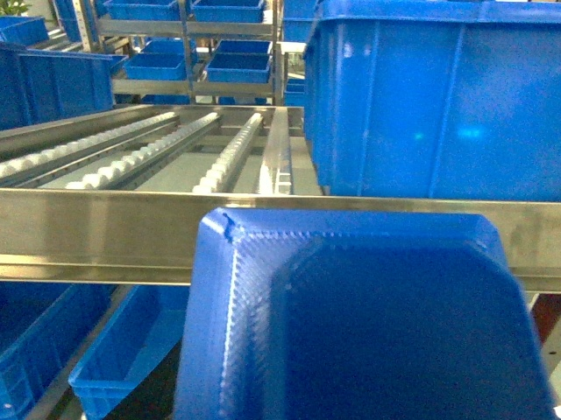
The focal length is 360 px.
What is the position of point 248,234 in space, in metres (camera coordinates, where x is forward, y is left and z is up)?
(0.071, 0.008, -0.003)

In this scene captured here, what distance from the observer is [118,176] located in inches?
19.74

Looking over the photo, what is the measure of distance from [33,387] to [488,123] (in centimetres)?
88.9

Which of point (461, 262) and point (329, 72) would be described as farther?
point (329, 72)

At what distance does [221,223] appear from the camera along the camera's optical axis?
7.3cm

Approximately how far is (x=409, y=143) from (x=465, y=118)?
0.049 metres

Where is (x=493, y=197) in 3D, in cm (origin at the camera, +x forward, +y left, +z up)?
(32.8, -19.1, 2.0)

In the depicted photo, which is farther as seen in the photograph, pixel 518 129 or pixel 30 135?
pixel 30 135

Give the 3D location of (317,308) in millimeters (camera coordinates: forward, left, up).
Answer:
(62, -5, -16)

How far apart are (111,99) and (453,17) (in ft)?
3.542

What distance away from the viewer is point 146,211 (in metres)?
0.317

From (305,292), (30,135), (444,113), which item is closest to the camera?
(305,292)

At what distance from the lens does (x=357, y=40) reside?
0.274 m

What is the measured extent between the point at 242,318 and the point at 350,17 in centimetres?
26.6

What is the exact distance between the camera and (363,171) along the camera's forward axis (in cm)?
31.6

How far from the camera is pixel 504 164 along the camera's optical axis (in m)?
0.314

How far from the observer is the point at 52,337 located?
75.5cm

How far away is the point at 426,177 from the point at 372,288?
283mm

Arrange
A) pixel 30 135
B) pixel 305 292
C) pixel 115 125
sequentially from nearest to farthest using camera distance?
pixel 305 292 < pixel 30 135 < pixel 115 125

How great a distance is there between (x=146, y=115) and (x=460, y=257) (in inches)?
46.30

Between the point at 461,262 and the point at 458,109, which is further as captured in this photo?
the point at 458,109

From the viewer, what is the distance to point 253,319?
6.1 centimetres

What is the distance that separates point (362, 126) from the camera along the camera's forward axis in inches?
11.90
